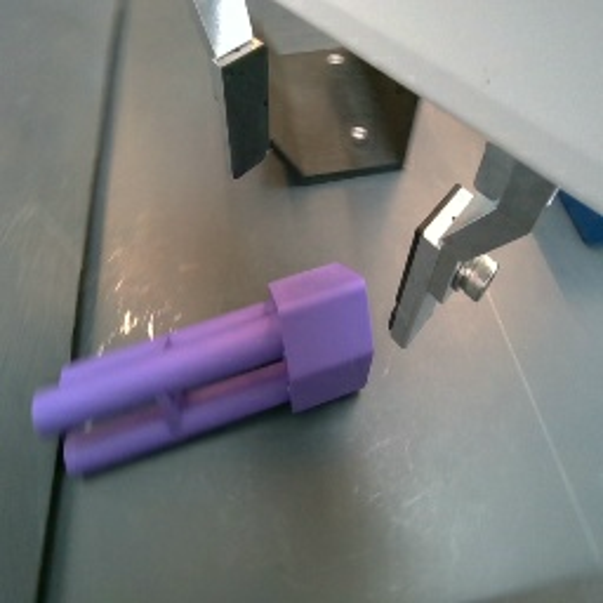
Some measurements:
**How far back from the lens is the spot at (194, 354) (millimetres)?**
Roughly 164 millimeters.

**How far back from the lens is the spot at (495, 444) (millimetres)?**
Roughly 192 millimeters.

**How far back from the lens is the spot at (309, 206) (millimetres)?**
Roughly 261 millimeters.

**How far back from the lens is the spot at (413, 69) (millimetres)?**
Roughly 71 millimeters.

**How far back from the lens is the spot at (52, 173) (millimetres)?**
Roughly 235 millimeters.

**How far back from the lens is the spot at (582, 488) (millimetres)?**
Roughly 183 millimeters.

